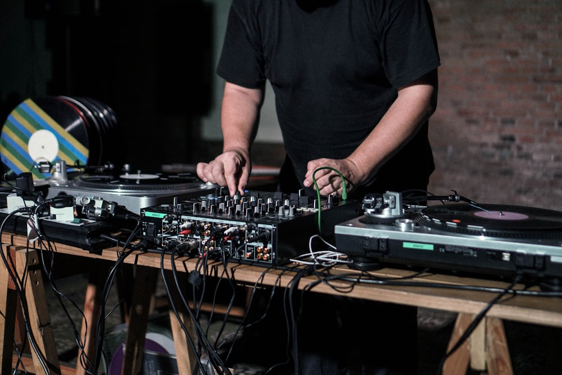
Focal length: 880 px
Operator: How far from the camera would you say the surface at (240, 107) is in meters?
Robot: It's about 2.23 m away.
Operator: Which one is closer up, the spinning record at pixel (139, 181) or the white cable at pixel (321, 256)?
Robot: the white cable
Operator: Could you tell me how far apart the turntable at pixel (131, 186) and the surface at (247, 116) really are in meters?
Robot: Roughly 0.41 m.
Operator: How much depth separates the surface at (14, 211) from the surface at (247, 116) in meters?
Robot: The surface at (247, 116) is 0.29 m farther back.
